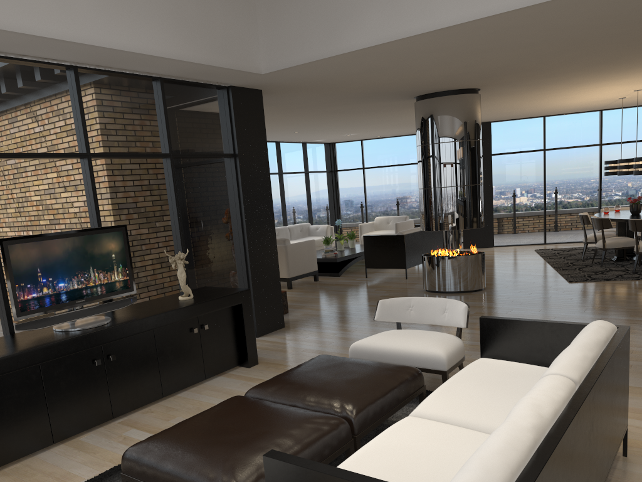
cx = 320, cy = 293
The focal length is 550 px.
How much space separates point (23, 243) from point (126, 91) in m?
1.87

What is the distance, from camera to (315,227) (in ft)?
42.3

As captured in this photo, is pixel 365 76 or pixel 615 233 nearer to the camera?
pixel 365 76

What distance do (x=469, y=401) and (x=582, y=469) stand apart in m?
0.71

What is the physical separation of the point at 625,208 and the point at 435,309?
780 cm

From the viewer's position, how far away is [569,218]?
12030mm

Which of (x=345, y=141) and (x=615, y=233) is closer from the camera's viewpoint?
(x=615, y=233)

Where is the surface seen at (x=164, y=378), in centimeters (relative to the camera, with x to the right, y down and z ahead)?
(-128, 69, 453)

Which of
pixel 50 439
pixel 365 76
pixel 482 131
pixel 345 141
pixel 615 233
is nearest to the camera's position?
pixel 50 439

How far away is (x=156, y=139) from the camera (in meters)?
5.20

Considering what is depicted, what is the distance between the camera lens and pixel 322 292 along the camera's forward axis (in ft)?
28.6

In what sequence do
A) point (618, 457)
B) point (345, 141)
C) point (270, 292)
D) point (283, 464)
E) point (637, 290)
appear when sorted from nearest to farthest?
1. point (283, 464)
2. point (618, 457)
3. point (270, 292)
4. point (637, 290)
5. point (345, 141)

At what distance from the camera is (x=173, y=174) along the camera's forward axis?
17.4ft

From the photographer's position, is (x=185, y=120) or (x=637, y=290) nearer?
(x=185, y=120)

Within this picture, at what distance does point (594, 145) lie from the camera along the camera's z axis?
11.6m

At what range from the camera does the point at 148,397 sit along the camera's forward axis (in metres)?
4.41

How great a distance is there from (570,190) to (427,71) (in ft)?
24.0

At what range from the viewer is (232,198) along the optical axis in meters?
6.02

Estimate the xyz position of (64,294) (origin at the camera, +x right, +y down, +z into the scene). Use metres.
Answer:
(-1.87, 0.00, 4.04)

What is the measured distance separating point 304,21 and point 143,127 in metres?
1.75

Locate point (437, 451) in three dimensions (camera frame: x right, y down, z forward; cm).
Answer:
(47, 64, 226)

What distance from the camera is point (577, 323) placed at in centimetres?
308

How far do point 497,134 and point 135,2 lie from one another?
952cm
